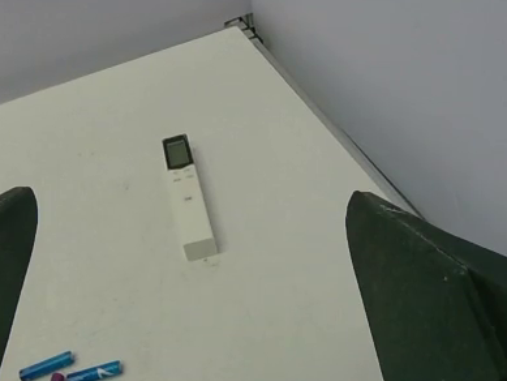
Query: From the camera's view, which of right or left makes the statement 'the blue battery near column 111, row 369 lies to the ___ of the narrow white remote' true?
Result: left
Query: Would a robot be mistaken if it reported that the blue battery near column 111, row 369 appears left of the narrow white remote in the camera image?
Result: no
